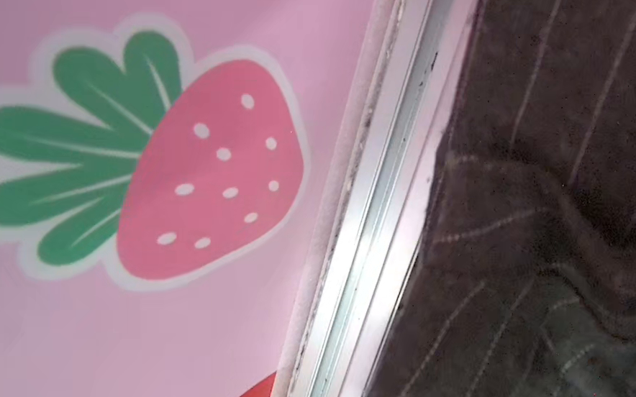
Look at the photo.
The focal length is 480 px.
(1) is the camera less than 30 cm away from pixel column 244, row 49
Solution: yes
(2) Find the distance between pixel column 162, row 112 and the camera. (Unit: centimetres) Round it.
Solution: 15 cm
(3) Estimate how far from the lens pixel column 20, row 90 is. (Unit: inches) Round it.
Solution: 5 in
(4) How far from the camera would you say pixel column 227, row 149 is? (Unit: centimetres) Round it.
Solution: 17 cm
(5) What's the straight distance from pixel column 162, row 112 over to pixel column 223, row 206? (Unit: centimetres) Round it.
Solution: 4 cm
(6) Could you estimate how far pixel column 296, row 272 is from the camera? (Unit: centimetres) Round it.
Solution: 22 cm
